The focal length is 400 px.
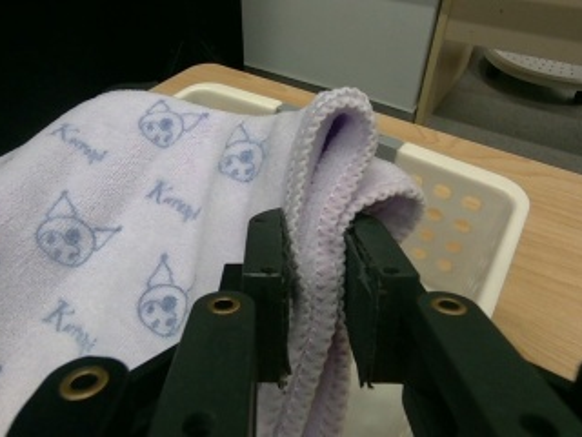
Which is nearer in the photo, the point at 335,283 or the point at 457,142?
the point at 335,283

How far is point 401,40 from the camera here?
1221mm

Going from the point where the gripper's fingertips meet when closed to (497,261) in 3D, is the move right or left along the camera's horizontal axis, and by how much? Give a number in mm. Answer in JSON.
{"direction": "right", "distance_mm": 75}

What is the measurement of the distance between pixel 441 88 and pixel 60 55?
1.188 m

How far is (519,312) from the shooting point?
232mm

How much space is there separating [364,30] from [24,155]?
128.4 cm

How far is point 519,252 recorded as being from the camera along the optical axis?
0.867 ft

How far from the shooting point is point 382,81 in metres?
1.331

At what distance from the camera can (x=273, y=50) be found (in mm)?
1437

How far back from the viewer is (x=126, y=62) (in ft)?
3.466

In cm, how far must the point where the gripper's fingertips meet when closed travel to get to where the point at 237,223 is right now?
2.3

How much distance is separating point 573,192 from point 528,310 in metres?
0.128

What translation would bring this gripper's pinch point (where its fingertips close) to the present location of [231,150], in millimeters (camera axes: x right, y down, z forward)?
(-27, -31, 31)

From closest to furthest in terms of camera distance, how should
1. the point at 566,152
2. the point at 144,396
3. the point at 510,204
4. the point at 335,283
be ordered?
the point at 144,396 < the point at 335,283 < the point at 510,204 < the point at 566,152

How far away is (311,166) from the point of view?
97mm

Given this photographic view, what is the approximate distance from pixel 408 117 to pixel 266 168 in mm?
1367

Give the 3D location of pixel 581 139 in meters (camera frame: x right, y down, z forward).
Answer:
(0.955, -0.261, 1.326)

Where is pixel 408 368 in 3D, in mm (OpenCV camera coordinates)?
(22, 29, 76)

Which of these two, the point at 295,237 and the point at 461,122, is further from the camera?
the point at 461,122

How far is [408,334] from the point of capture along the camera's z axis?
7.4 cm

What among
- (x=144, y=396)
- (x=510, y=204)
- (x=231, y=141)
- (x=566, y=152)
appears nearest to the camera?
(x=144, y=396)

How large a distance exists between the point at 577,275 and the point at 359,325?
0.769 feet

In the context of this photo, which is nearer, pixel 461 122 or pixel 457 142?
pixel 457 142

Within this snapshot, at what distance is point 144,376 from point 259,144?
9.0cm

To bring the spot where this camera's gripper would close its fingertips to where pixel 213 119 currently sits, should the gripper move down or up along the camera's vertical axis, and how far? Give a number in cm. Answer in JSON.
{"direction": "up", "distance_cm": 4.8}

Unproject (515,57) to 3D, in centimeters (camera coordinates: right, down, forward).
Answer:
(85.2, -61.2, 152.1)

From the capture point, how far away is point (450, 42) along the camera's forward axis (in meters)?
1.258
